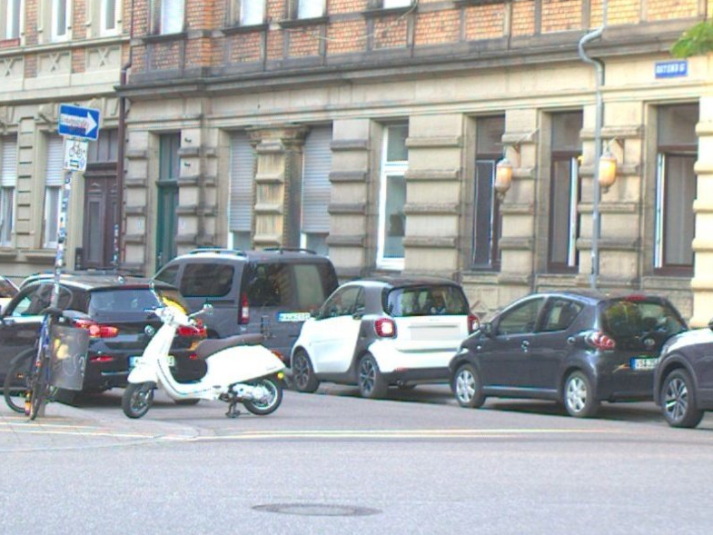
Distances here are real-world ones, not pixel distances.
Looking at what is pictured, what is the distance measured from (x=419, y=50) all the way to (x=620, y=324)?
11759 millimetres

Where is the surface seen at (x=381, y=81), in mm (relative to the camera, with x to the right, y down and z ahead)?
(370, -2824, 47651)

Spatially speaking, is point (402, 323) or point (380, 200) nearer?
point (402, 323)

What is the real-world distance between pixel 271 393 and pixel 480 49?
13892 millimetres

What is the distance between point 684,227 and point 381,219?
7.96m

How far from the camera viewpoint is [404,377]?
39.3 meters

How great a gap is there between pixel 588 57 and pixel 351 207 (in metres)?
7.59

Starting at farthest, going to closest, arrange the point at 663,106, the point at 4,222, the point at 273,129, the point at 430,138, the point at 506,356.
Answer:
the point at 4,222 > the point at 273,129 > the point at 430,138 > the point at 663,106 > the point at 506,356

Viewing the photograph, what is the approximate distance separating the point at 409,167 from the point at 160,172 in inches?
323

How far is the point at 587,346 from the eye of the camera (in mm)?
36290

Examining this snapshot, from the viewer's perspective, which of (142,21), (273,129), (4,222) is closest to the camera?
(273,129)

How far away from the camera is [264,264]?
141ft

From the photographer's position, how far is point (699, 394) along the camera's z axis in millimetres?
33657

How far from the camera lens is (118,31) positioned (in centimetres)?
5627

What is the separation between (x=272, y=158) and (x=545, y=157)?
8.80 meters

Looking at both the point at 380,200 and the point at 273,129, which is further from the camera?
the point at 273,129

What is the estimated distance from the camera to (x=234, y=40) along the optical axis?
170 ft

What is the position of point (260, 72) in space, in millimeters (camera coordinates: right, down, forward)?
(-1575, -3175, 51022)

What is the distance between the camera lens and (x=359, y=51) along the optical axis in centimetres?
4829

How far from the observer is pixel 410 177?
47.2 m

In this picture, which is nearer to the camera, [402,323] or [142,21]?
[402,323]

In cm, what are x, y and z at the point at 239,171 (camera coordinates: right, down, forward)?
(-195, -159, 5189)

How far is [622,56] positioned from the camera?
41296mm
